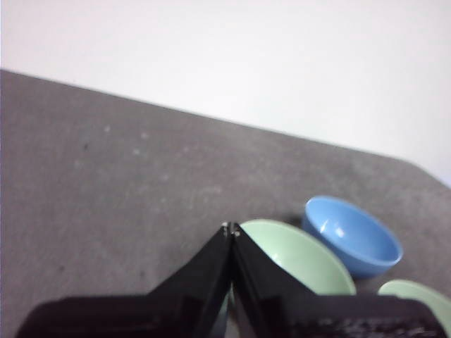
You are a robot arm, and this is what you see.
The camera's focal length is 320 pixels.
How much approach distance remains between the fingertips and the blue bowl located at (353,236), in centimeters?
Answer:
Roughly 31.5 cm.
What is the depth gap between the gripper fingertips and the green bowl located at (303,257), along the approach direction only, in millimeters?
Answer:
About 205 mm.
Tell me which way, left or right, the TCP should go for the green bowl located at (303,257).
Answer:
Confirmed: right.
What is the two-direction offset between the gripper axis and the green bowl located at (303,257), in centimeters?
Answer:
Shift 8.6 cm to the right and 15.9 cm down.
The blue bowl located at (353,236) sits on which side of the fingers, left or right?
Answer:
Right, as far as I can tell.
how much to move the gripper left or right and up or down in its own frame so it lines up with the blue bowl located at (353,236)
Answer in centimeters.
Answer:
The in-plane displacement from the gripper axis to the blue bowl located at (353,236) amounts to 19.0 cm to the right and 19.9 cm down.
